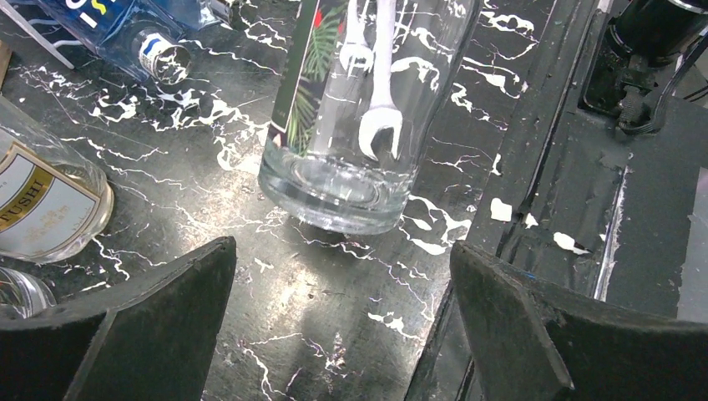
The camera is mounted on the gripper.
To tow the blue bottle at (126, 29) closer to the centre of the photo, which side of it should the rope be tied to, left or right?
right

Pushed sideways the long way to the frame's border, which border does the blue bottle at (126, 29) hit, left or right?
right

If a plan requires the small labelled bottle at (55, 190) to be left of the gripper in the camera view, is that requirement met?
yes

